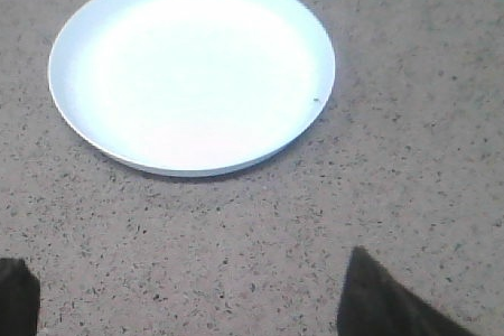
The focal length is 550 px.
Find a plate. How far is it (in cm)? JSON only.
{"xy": [190, 73], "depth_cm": 37.5}
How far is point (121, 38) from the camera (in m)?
0.393
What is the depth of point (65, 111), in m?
0.332
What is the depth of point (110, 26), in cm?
39.4
